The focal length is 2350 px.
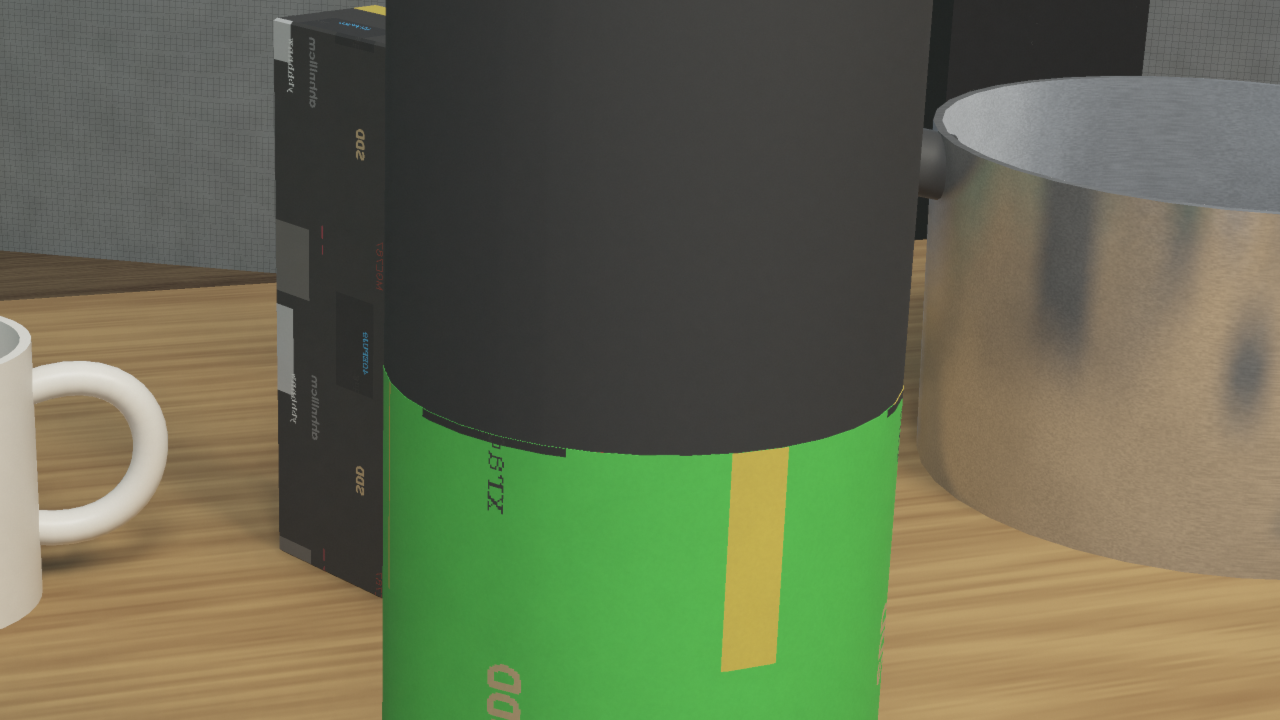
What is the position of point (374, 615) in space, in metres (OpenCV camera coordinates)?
(-0.075, 0.072, 0.666)

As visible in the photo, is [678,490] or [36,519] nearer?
[678,490]

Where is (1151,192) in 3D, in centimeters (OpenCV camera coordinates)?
(19.0, -6.2, 87.4)

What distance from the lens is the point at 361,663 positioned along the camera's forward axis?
0.636m

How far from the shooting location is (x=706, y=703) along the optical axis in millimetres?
372

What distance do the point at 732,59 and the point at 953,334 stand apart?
43.0 centimetres

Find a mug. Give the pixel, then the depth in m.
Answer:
[21,463], 0.644 m

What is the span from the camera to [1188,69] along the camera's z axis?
10.706 feet

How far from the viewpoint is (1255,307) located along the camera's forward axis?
0.686 m

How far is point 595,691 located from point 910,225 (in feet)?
0.294

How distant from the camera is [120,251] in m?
3.600

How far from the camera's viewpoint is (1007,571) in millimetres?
713

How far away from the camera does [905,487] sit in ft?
2.547

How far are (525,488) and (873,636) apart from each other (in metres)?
0.071

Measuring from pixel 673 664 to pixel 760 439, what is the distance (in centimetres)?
3.9

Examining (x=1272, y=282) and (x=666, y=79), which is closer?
(x=666, y=79)

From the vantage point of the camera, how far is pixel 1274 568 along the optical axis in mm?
713

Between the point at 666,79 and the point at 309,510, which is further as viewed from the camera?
the point at 309,510
